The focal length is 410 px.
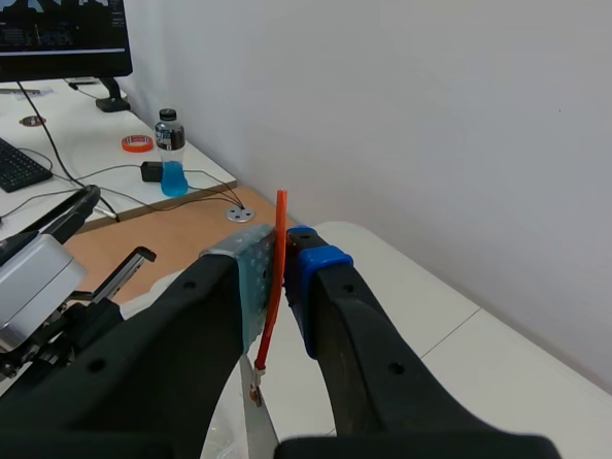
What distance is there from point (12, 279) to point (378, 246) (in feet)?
1.774

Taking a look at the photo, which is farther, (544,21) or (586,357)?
(586,357)

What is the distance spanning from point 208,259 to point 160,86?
1462 millimetres

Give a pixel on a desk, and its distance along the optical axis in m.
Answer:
[78,126], 1.357 m

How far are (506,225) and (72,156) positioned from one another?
3.821 feet

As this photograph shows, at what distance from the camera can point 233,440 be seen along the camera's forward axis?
15.06 inches

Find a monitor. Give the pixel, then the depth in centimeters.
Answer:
(57, 33), 115.2 centimeters

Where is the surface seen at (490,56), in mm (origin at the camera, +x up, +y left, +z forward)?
(247, -263, 561)

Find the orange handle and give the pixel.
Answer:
(281, 219)

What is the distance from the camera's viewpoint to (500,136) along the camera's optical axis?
0.588 m

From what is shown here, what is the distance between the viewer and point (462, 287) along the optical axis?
0.728 m

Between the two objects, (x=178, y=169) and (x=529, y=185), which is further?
(x=178, y=169)

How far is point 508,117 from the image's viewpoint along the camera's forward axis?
0.570m

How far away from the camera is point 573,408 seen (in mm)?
449

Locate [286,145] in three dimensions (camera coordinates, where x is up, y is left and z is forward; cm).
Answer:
(20.2, 4.5, 97.9)

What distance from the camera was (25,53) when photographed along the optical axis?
44.79 inches

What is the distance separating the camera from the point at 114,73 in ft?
4.212

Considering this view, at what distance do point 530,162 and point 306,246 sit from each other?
56.8cm

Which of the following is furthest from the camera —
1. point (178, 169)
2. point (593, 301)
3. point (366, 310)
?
point (178, 169)

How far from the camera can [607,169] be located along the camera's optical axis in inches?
19.63
